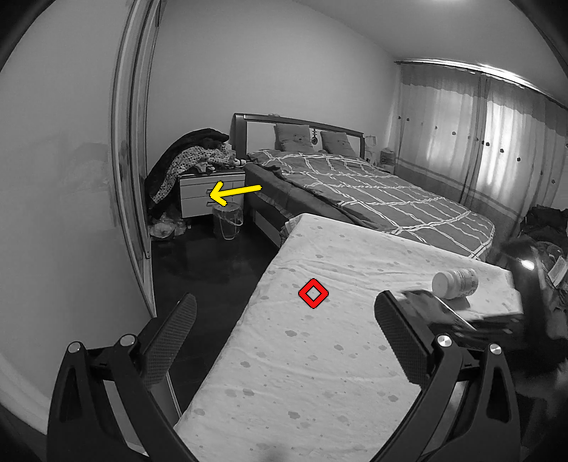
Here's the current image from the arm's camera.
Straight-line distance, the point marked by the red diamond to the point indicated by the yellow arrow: 5.7 feet.
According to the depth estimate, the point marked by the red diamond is 0.9 feet from the camera.
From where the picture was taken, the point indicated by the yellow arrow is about 6.0 feet away.
